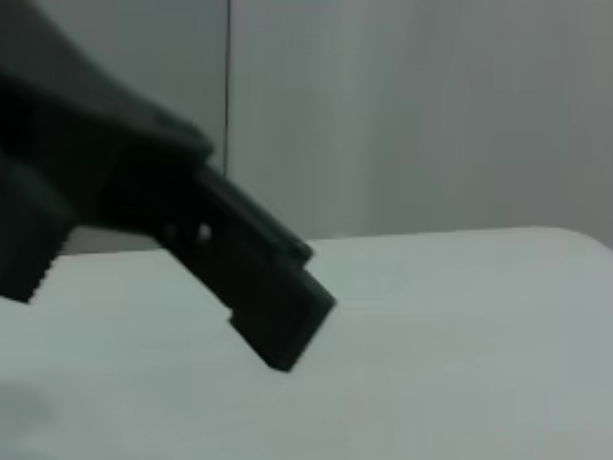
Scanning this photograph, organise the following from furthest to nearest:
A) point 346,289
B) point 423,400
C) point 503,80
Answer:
point 503,80 > point 346,289 > point 423,400

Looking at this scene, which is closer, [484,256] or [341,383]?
[341,383]

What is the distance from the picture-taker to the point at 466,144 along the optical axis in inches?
54.54

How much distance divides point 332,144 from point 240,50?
1.042ft

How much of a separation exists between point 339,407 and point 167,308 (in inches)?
5.14

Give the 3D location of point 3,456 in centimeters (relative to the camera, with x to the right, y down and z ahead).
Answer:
(-12.4, 9.3, 57.1)

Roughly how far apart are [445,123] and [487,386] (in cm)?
76.9

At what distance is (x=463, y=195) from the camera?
1397 mm

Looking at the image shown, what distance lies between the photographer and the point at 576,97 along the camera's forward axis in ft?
3.968

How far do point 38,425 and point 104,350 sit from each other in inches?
3.30

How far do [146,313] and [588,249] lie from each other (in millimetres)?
289

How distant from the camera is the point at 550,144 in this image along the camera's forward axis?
4.097ft

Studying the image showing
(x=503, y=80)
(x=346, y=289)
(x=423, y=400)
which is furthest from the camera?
(x=503, y=80)

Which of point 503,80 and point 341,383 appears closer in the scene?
point 341,383

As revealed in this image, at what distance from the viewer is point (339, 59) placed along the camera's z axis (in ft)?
5.403

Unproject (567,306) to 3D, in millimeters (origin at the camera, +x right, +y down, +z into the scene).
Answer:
(140, 42, 778)

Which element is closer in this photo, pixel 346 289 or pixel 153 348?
pixel 153 348

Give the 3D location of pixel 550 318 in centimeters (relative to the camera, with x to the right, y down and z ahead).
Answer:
(12.9, 4.7, 76.2)

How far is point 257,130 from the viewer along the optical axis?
1917mm

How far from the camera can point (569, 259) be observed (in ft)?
2.777

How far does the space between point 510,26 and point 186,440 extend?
0.782m

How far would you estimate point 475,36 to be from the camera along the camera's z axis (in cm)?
135.5

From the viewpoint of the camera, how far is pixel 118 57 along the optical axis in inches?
76.56
